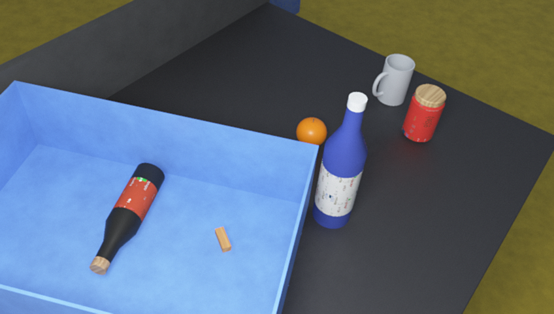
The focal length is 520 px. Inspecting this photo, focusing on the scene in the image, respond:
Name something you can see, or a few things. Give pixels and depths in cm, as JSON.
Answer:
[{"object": "bottle", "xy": [342, 167], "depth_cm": 90.0}, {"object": "jar", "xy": [424, 112], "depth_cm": 114.6}, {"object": "mug", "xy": [394, 80], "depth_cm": 124.6}, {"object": "block", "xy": [223, 239], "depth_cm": 97.1}]

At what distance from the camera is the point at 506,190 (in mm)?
1128

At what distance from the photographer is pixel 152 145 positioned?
3.411 feet

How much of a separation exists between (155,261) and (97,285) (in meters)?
0.105

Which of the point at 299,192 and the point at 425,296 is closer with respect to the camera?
the point at 425,296

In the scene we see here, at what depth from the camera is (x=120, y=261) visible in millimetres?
940

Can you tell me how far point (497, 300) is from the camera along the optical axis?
1835 mm

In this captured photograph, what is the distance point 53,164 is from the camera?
1087mm

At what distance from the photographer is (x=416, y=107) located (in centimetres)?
115.2

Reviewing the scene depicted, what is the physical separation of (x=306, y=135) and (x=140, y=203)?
1.253 feet

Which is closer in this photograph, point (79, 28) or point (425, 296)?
point (425, 296)

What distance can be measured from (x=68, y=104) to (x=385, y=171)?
26.32 inches

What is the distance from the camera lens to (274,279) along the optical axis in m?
0.935

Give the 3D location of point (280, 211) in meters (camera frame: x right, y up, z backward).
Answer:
(0.007, -0.109, -1.043)

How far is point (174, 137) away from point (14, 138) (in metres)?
0.326

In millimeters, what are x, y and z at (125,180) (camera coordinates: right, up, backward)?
(-310, -49, -1070)

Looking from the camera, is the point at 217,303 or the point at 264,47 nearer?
the point at 217,303

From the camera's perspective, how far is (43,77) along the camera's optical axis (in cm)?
106.9
